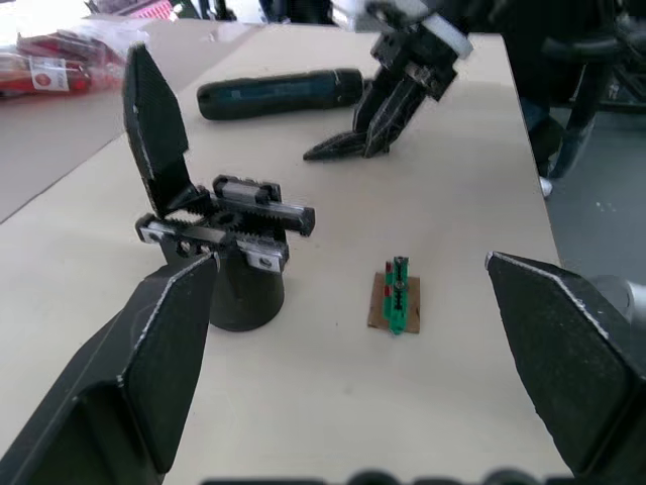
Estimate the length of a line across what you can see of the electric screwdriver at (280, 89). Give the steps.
Actual size: about 3.5 cm
Edges: (278, 75), (283, 111)
Size in the image = sqrt((283 - 278)^2 + (111 - 75)^2) = 36 px
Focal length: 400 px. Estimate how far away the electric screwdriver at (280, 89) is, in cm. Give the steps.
Depth = focal length * actual size / size in the image = 400 * 3.5 / 36 = 38.9 cm
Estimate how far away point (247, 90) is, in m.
0.394
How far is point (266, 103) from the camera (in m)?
0.401
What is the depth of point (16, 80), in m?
0.421
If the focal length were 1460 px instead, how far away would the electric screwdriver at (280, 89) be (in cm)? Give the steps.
Depth = focal length * actual size / size in the image = 1460 * 3.5 / 36 = 141.9 cm
